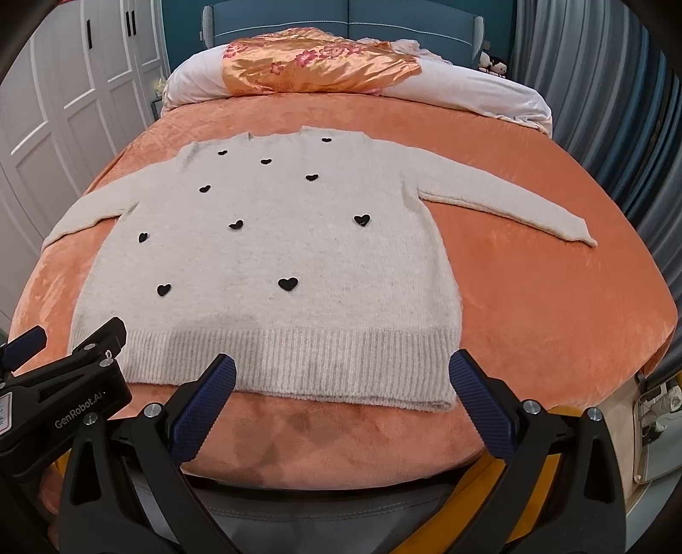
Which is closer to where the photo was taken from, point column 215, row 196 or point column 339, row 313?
It looks like point column 339, row 313 is nearer.
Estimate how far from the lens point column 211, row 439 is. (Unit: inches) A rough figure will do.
Maybe 7 inches.
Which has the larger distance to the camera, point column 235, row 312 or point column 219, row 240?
Looks like point column 219, row 240.
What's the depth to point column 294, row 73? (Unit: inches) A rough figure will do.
28 inches.
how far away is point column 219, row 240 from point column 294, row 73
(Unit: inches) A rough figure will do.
31 inches
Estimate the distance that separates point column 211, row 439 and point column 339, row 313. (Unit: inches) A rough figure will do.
They're about 7 inches apart.
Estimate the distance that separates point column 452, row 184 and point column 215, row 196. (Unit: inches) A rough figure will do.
Approximately 15 inches.
